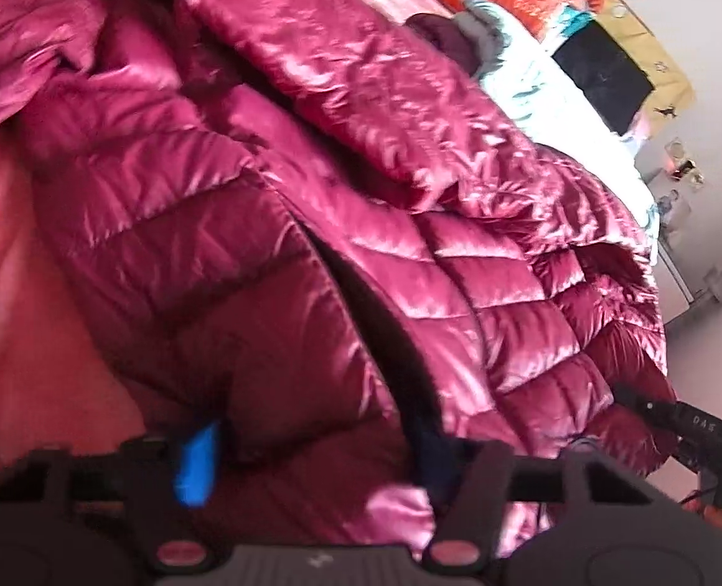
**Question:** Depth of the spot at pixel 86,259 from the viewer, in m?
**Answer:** ~0.131 m

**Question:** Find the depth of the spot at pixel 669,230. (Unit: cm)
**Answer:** ~169.6 cm

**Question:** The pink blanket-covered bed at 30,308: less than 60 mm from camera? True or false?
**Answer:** False

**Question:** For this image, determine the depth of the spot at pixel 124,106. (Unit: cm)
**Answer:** ~15.2 cm

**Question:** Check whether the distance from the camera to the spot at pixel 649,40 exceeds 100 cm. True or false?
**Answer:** True

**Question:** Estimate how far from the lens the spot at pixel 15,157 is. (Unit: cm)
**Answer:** ~14.6 cm

